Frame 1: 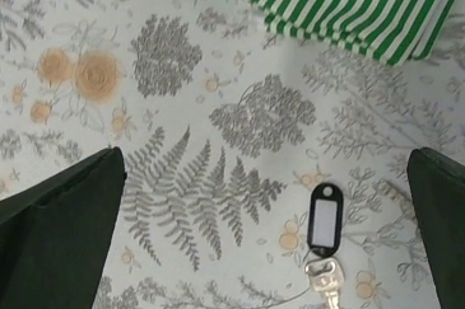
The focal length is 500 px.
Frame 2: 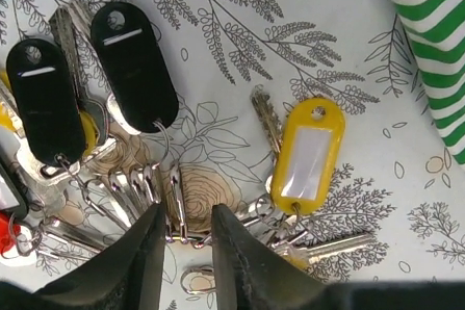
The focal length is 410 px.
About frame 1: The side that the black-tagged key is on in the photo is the right.
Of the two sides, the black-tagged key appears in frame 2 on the left.
